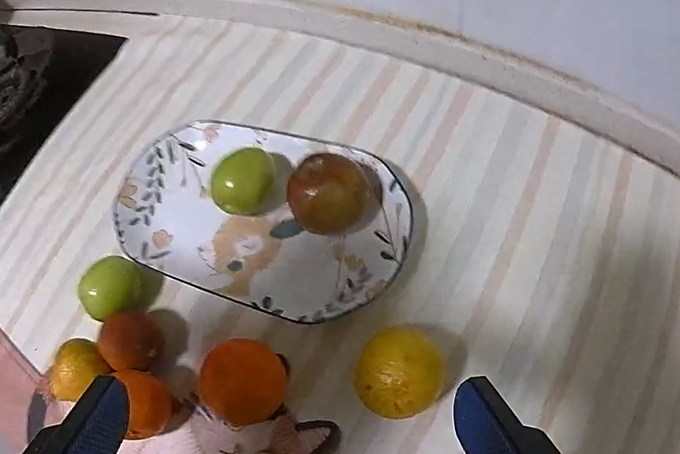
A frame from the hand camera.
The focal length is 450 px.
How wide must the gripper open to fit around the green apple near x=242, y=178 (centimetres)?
4.9 centimetres.
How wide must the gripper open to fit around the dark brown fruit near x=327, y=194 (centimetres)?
6.3 centimetres.
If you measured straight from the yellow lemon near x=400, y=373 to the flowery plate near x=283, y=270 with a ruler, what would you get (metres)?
0.138 metres.
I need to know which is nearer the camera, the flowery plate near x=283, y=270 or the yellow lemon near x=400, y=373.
The yellow lemon.
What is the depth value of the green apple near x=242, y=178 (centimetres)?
35.9 centimetres.
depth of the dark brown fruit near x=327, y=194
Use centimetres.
32.7 centimetres.
